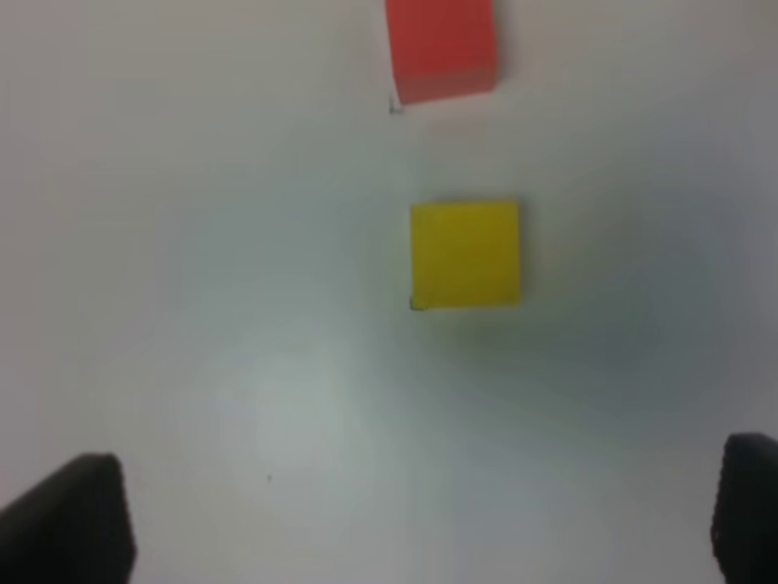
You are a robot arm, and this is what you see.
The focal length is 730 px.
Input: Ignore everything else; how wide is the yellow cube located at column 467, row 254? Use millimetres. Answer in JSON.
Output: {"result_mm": 41}
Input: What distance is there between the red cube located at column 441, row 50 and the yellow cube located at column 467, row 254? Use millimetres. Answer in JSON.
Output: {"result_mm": 77}
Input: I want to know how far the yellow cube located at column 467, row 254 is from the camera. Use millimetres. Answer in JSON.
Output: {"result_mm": 273}
